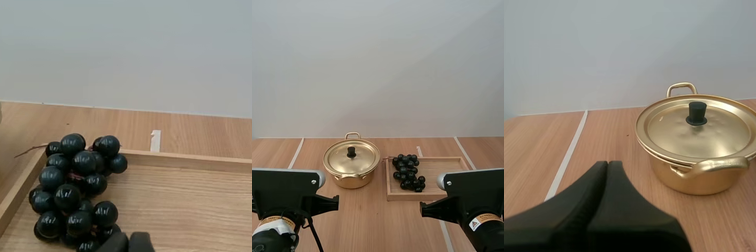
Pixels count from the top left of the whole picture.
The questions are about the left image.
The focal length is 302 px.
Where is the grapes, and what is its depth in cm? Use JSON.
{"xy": [75, 191], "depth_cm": 23.6}
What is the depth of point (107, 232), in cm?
24.2
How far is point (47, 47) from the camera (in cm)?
43.1
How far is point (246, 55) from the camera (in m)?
0.433
